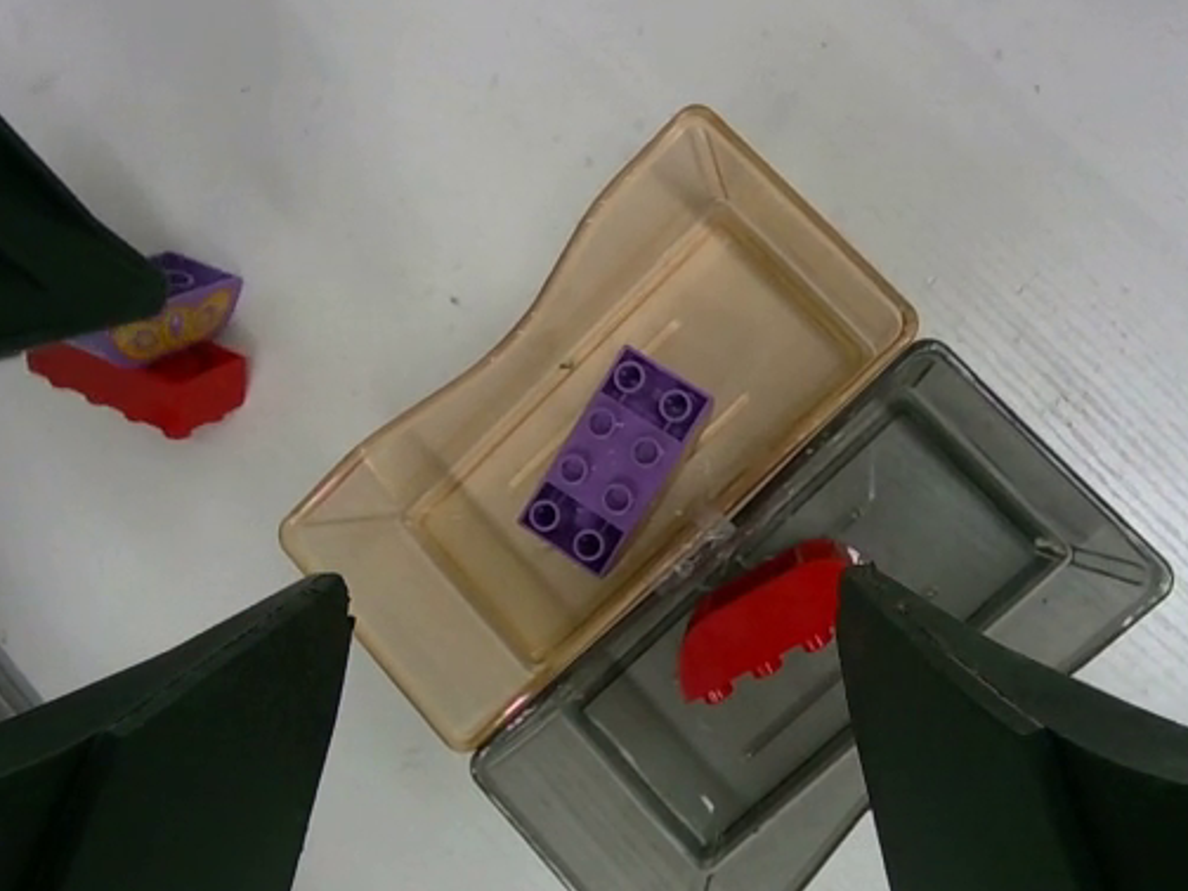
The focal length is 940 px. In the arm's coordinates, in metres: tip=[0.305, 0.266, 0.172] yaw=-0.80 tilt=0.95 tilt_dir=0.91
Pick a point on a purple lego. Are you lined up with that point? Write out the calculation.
Purple lego: pixel (622, 452)
Where the gripper would land, going straight down: (679, 565)
Offset right in the picture ≈ -0.020 m
Offset up in the picture ≈ 0.032 m
Picture right, in the arm's axes = (cos(yaw), sin(yaw)) = (cos(-0.80), sin(-0.80)) = (0.697, -0.717)
Picture up, in the arm's axes = (-sin(yaw), cos(yaw)) = (0.717, 0.697)
Move = offset right × picture right + offset up × picture up = -0.020 × (0.697, -0.717) + 0.032 × (0.717, 0.697) = (0.009, 0.037) m
Target = tip + move = (0.305, 0.266) + (0.009, 0.037) = (0.314, 0.303) m
Distance to move = √(0.009² + 0.037²) = 0.038 m
Lined up (within 0.02 m)? 0.038 ≥ 0.02, so no
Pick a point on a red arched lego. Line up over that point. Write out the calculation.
Red arched lego: pixel (778, 606)
Where the gripper would land, going straight down: (679, 565)
Offset right in the picture ≈ 0.025 m
Offset up in the picture ≈ -0.012 m
Picture right, in the arm's axes = (cos(yaw), sin(yaw)) = (cos(-0.80), sin(-0.80)) = (0.697, -0.717)
Picture up, in the arm's axes = (-sin(yaw), cos(yaw)) = (0.717, 0.697)
Move = offset right × picture right + offset up × picture up = 0.025 × (0.697, -0.717) + (-0.012) × (0.717, 0.697) = (0.009, -0.026) m
Target = tip + move = (0.305, 0.266) + (0.009, -0.026) = (0.314, 0.240) m
Distance to move = √(0.009² + (-0.026)²) = 0.028 m
Lined up to begin with (within 0.02 m)? 0.028 ≥ 0.02, so no
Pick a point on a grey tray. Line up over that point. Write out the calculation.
Grey tray: pixel (683, 818)
Where the gripper would land, going straight down: (679, 565)
Offset right in the picture ≈ -0.007 m
Offset up in the picture ≈ -0.081 m
Picture right, in the arm's axes = (cos(yaw), sin(yaw)) = (cos(-0.80), sin(-0.80)) = (0.697, -0.717)
Picture up, in the arm's axes = (-sin(yaw), cos(yaw)) = (0.717, 0.697)
Move = offset right × picture right + offset up × picture up = -0.007 × (0.697, -0.717) + (-0.081) × (0.717, 0.697) = (-0.063, -0.051) m
Target = tip + move = (0.305, 0.266) + (-0.063, -0.051) = (0.242, 0.215) m
Distance to move = √((-0.063)² + (-0.051)²) = 0.081 m
Lined up to begin with (within 0.02 m)? 0.081 ≥ 0.02, so no
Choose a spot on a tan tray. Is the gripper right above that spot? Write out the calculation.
Tan tray: pixel (700, 263)
Where the gripper would land, going straight down: (679, 565)
Offset right in the picture ≈ 0.002 m
Offset up in the picture ≈ 0.091 m
Picture right, in the arm's axes = (cos(yaw), sin(yaw)) = (cos(-0.80), sin(-0.80)) = (0.697, -0.717)
Picture up, in the arm's axes = (-sin(yaw), cos(yaw)) = (0.717, 0.697)
Move = offset right × picture right + offset up × picture up = 0.002 × (0.697, -0.717) + 0.091 × (0.717, 0.697) = (0.067, 0.062) m
Target = tip + move = (0.305, 0.266) + (0.067, 0.062) = (0.372, 0.328) m
Distance to move = √(0.067² + 0.062²) = 0.091 m
Lined up (within 0.02 m)? 0.091 ≥ 0.02, so no
